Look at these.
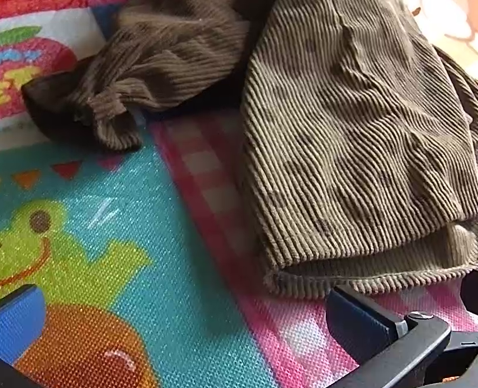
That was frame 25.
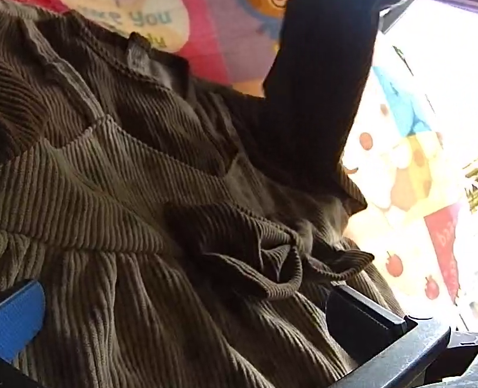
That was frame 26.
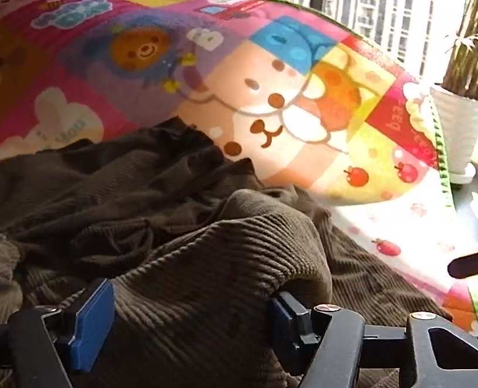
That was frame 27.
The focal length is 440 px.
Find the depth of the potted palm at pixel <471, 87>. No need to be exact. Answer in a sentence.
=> I'd say 1733 mm.
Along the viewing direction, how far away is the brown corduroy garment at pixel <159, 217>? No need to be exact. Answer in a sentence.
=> I'd estimate 379 mm.
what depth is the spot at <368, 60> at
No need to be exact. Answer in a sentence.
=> I'd say 601 mm.
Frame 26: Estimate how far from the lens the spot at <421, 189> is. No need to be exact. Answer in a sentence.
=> The camera is 519 mm from the spot at <421, 189>.
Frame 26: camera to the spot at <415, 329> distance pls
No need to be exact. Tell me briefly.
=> Close to 93 mm.
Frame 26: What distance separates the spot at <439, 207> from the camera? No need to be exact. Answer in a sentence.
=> It's 526 mm away.
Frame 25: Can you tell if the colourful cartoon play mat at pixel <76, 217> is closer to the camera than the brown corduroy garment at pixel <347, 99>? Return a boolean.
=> true
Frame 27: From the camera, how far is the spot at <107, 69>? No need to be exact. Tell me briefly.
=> Approximately 572 mm.
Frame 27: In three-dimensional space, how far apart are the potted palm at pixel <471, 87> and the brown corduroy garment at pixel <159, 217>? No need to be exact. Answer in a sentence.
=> My estimate is 1818 mm.
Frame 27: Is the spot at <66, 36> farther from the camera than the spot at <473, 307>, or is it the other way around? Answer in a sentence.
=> My answer is the spot at <66, 36>.
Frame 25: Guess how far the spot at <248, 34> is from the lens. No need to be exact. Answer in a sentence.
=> I'd say 270 mm.
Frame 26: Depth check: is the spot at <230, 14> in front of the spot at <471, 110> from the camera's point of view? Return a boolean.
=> true
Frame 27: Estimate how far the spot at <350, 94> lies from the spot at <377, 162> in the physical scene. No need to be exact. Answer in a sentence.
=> I'd say 104 mm.
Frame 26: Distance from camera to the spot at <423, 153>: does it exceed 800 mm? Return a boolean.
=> false
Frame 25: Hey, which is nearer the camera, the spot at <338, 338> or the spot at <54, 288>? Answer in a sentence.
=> The spot at <338, 338> sits closer.
